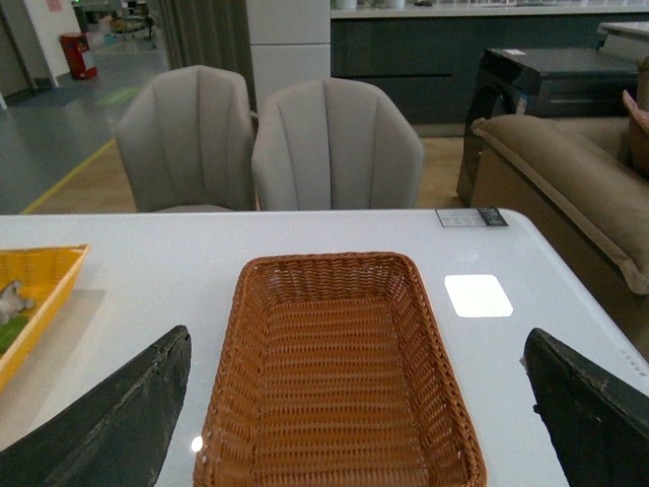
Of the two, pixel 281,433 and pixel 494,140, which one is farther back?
That's pixel 494,140.
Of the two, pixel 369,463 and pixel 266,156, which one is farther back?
That's pixel 266,156.
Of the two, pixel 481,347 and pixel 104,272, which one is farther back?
That's pixel 104,272.
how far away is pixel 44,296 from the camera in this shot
It's about 61.8 cm away.
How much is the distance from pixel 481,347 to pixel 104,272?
Roughly 60.6 cm.
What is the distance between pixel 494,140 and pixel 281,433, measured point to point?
Around 144.8 cm.
